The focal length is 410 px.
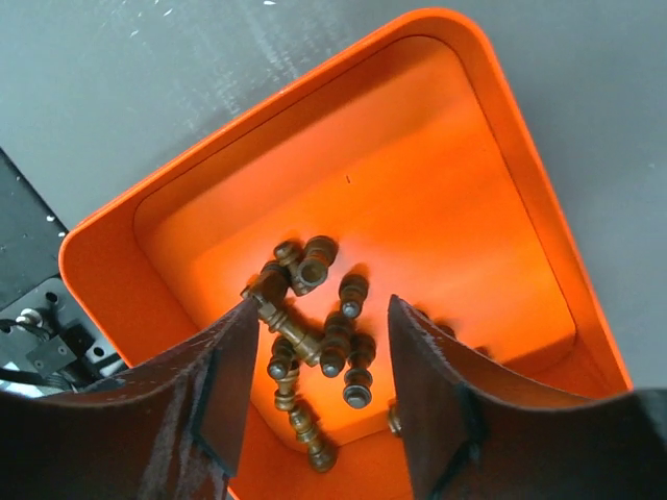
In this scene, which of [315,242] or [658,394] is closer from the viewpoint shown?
[658,394]

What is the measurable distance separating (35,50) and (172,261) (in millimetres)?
119

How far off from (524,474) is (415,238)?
0.501 feet

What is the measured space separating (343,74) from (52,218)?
0.174 m

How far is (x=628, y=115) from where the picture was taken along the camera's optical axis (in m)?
0.177

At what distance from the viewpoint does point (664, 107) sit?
0.175 metres

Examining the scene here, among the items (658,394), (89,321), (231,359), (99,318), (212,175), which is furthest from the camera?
(89,321)

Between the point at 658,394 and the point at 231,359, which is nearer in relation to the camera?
the point at 658,394

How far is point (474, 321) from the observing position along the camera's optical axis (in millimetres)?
215

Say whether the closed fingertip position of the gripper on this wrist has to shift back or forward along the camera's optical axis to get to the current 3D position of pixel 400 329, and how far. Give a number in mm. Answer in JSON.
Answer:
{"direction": "back", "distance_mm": 18}

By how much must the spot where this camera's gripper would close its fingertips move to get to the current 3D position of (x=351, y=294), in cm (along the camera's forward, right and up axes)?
(5.2, 1.3, 0.0)

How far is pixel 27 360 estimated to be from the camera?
247mm

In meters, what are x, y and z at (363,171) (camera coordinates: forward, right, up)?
(0.195, 0.014, 0.039)

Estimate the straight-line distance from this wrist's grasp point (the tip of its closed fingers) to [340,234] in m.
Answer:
0.065

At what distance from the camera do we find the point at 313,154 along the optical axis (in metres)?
0.195

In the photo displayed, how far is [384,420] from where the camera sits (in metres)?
0.242

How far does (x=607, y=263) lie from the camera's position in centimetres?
20.1

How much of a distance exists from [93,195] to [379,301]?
0.162m

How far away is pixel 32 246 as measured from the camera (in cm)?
22.6

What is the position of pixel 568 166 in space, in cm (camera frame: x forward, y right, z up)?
(18.7, 10.9, 4.0)

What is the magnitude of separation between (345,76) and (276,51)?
0.033 meters

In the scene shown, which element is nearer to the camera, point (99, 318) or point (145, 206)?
point (99, 318)

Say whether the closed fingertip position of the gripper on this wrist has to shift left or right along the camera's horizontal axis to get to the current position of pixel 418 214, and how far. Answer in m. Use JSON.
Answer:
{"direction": "right", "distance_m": 0.045}

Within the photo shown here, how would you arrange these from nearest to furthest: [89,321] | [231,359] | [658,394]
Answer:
[658,394] < [231,359] < [89,321]

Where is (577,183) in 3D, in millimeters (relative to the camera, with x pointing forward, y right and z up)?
(189, 114, 33)

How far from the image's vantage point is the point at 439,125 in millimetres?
184
